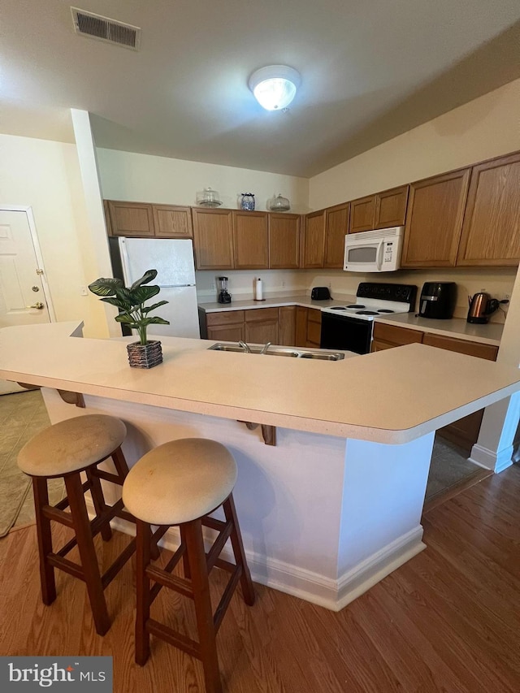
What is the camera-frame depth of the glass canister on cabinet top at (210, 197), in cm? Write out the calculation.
Opposite edges: (195, 201), (222, 201)
Real size across the line of sight ≈ 33.3 cm
Size in pixels = 222 − 195 = 27 px
Focal length ≈ 280 px
Depth = focal length × real size / size in pixels = 280 × 33.3 / 27 = 345.3 cm
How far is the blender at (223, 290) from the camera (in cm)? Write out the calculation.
Opposite edges: (223, 276), (224, 304)
Real size across the line of sight ≈ 39.5 cm
Size in pixels = √((224 − 223)² + (304 − 276)²) = 28 px
Depth = focal length × real size / size in pixels = 280 × 39.5 / 28 = 395.0 cm
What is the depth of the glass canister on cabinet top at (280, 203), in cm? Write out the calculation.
Opposite edges: (267, 204), (290, 204)
Real size across the line of sight ≈ 31.9 cm
Size in pixels = 290 − 267 = 23 px
Depth = focal length × real size / size in pixels = 280 × 31.9 / 23 = 388.3 cm
